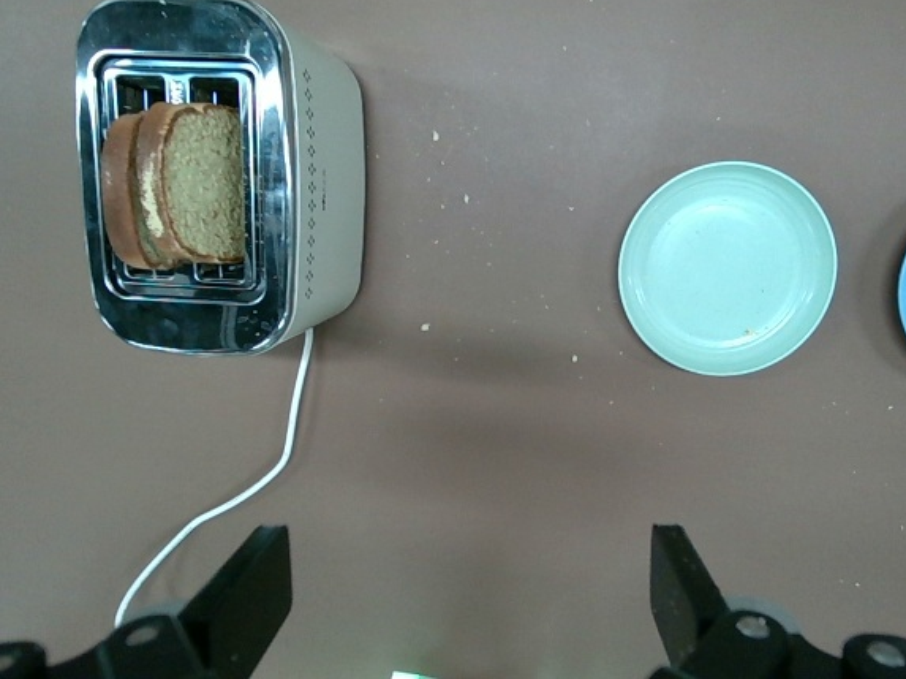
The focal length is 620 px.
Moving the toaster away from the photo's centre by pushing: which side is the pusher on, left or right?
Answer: right
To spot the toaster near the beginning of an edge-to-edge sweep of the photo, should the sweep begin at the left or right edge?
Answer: left
